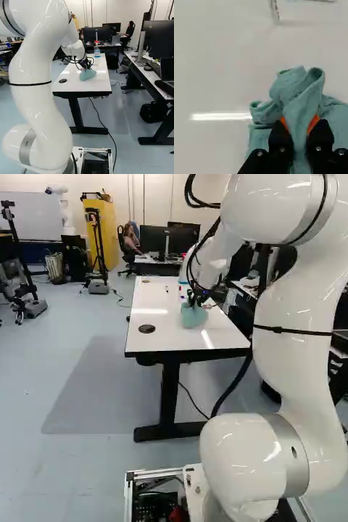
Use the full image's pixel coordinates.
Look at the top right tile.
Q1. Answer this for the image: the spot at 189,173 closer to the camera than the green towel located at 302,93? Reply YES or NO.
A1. NO

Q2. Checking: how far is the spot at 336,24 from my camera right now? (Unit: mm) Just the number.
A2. 311

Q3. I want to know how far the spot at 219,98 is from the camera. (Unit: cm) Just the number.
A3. 31.7

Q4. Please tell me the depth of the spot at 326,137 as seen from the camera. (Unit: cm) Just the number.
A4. 10.8

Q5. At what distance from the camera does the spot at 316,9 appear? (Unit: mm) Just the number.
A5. 338

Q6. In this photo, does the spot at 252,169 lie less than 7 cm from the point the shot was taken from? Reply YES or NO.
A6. NO

